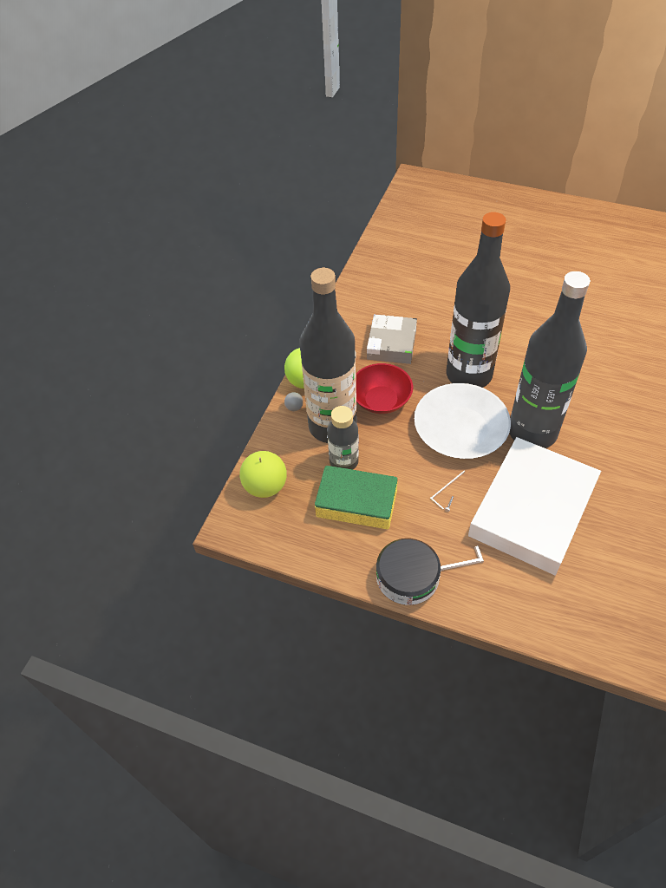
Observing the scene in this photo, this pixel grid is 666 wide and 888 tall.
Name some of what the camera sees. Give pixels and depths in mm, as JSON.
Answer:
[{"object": "sponge", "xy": [356, 497], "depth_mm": 1052}, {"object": "box", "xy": [392, 339], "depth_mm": 1238}]

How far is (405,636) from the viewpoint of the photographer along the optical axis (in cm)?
194.5

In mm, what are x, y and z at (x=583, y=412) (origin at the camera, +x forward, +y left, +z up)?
(1168, -390, 49)

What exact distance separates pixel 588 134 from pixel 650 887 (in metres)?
1.544

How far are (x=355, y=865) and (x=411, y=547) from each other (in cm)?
41.3

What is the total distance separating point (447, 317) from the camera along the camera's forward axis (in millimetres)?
1301

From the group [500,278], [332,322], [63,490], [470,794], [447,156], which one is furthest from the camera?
[63,490]

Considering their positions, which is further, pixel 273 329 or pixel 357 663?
pixel 273 329

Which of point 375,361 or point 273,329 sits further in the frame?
point 273,329

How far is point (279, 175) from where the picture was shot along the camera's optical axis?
10.352ft

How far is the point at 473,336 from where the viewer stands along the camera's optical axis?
1107mm

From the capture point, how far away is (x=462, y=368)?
1.169 metres

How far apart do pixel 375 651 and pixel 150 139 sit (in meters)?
2.551

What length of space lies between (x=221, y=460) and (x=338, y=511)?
4.259 feet

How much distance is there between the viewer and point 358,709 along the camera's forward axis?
72.41 inches

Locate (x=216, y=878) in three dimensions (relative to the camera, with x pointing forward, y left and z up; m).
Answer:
(1.638, 0.255, -0.948)

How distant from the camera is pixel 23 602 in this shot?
6.706 feet

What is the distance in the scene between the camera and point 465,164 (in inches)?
59.91
